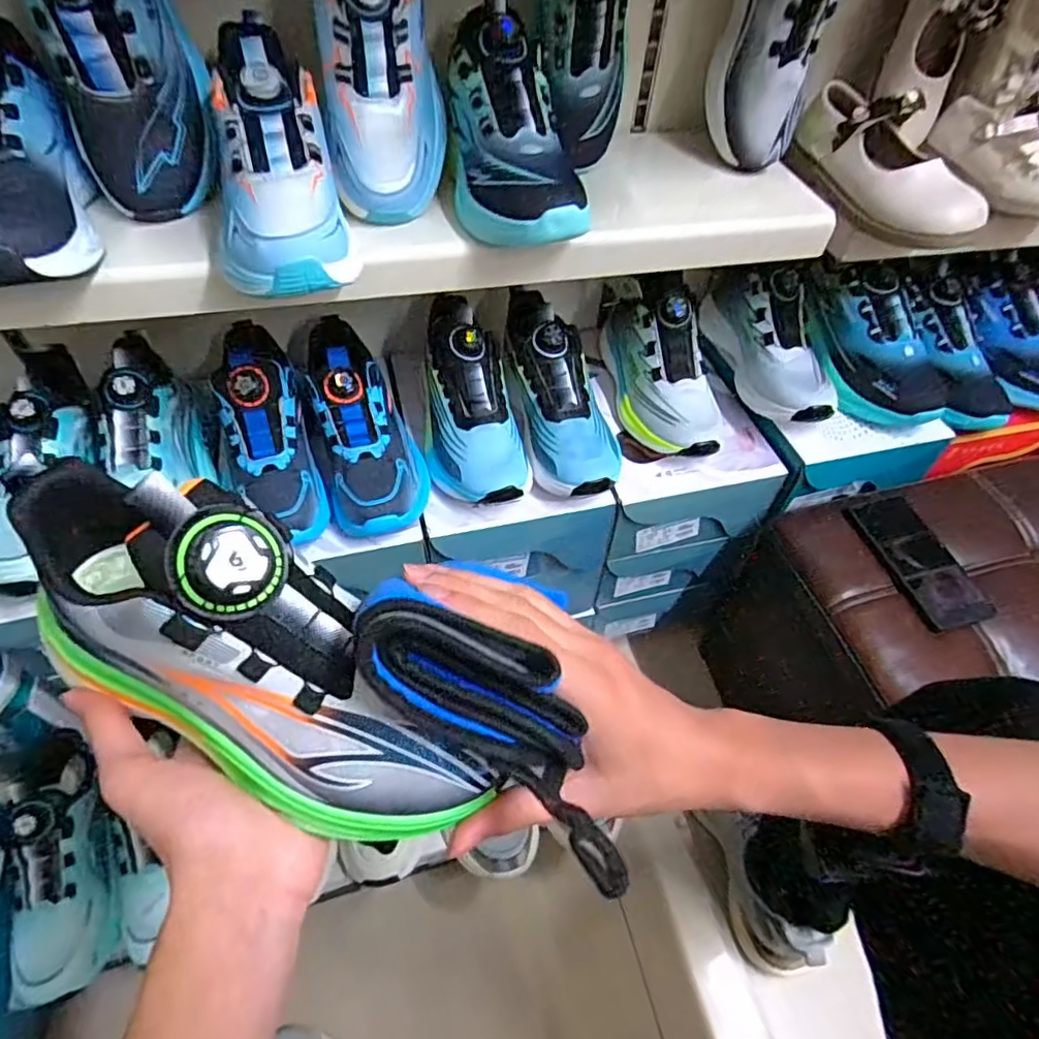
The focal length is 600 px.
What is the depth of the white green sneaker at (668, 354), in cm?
70.6
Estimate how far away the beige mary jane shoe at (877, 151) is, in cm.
57.5
